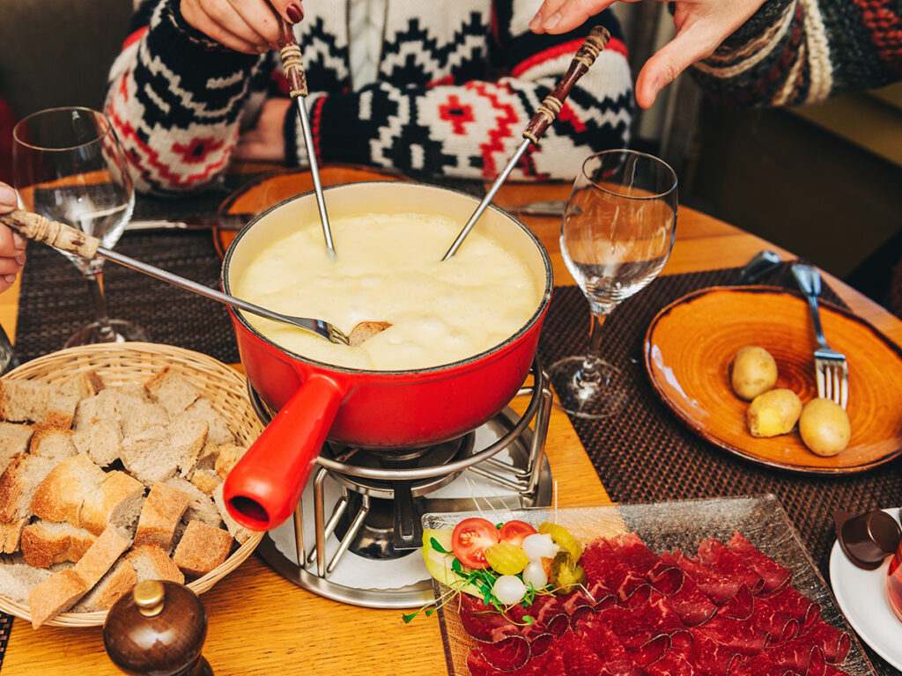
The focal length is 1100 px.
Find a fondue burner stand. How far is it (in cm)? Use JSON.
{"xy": [395, 499], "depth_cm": 74.2}
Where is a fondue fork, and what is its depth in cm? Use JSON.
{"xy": [299, 101], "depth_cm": 74.8}
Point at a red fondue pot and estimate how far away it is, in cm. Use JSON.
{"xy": [360, 389], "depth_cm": 62.6}
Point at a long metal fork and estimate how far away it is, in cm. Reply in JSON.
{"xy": [823, 353], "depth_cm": 90.8}
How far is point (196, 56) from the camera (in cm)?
109.0
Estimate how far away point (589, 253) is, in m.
0.843
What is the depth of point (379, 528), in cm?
75.7
